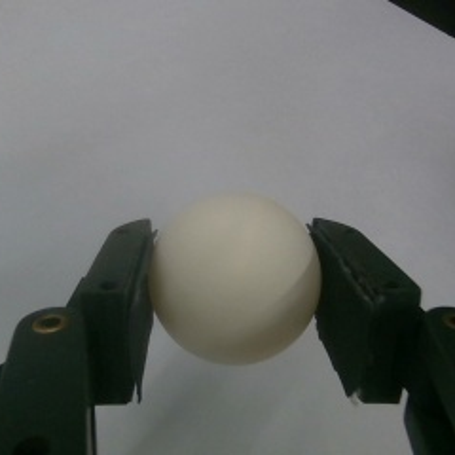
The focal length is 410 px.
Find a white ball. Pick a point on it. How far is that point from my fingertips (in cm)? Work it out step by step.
Where the fingertips would meet: pixel (226, 255), depth ≈ 11.4 cm
White ball: pixel (234, 270), depth ≈ 7.0 cm
Forward = object depth − fingertip depth = 7.0 − 11.4 = -4.4 cm
Right of the fingertips ≈ -0.2 cm
Down from the fingertips ≈ 0.0 cm
Total distance = √(forward² + right² + down²) = √((-4.4)² + (-0.2)² + 0.0²) = 4.4 cm
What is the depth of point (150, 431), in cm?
14.1
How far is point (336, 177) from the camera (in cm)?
23.3
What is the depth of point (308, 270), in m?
0.07
